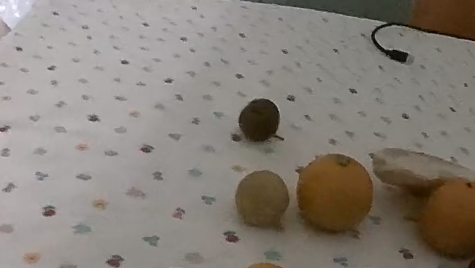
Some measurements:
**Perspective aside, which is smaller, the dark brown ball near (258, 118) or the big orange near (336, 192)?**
The dark brown ball.

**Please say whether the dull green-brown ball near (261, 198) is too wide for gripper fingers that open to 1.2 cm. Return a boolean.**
True

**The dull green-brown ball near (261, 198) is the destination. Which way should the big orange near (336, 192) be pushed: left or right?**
Left.

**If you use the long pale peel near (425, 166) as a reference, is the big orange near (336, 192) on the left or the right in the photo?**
Left.

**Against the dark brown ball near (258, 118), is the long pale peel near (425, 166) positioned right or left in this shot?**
Right.

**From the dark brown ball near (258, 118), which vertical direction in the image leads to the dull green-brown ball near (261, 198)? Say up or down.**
Down.

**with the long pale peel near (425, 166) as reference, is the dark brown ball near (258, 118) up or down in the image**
Up.

